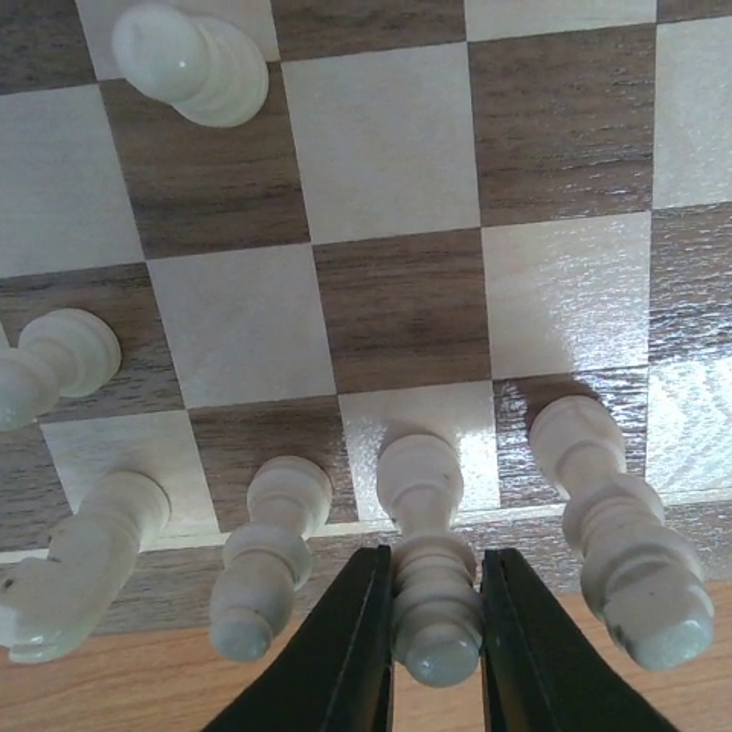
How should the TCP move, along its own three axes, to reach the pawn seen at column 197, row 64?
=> left 3.1 centimeters, then up 7.5 centimeters, then forward 1.3 centimeters
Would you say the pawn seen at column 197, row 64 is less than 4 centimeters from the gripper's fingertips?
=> nope
